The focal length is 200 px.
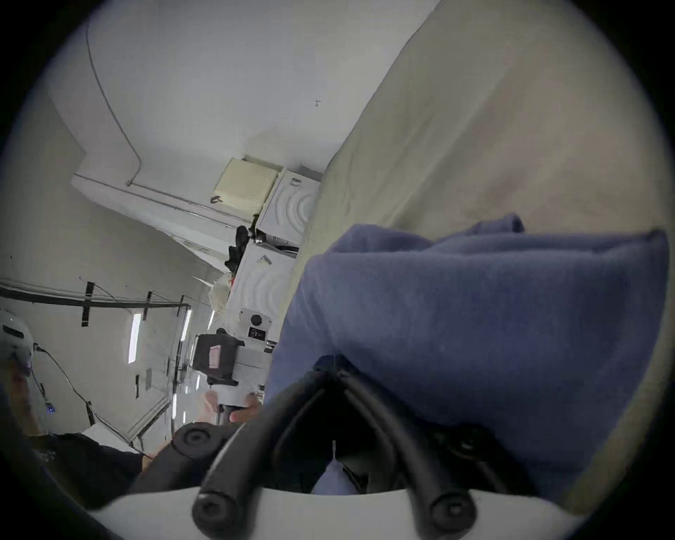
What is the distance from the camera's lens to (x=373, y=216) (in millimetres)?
192

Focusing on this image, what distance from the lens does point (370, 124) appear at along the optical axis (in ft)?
1.344

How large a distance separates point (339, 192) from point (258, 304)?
0.968m

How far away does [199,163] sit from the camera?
5.365 ft

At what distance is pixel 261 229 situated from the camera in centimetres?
125.7

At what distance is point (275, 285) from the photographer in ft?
4.015

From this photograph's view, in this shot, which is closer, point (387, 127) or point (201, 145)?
point (387, 127)

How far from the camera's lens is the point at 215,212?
77.61 inches

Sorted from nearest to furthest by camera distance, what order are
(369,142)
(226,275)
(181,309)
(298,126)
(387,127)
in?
1. (387,127)
2. (369,142)
3. (298,126)
4. (226,275)
5. (181,309)

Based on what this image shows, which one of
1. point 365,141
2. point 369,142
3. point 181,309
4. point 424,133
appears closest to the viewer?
point 424,133

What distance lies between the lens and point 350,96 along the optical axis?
0.809 metres

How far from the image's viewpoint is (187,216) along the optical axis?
6.116ft

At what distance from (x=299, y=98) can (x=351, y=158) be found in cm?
86.4

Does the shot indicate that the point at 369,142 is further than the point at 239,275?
No

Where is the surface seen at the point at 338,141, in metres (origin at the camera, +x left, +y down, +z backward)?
(-0.004, -0.863, -1.165)

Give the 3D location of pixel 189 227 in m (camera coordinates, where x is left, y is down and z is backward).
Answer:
(1.708, -0.490, -1.864)

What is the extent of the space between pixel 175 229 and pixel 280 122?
2.068 metres

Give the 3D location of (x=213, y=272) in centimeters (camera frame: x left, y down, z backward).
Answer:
(395.5, 7.0, -560.7)

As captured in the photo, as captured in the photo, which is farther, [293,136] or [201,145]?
[201,145]

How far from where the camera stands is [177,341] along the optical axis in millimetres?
4707

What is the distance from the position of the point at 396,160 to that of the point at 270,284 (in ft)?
3.821

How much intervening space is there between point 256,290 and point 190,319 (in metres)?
6.064

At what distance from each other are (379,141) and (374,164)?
64mm
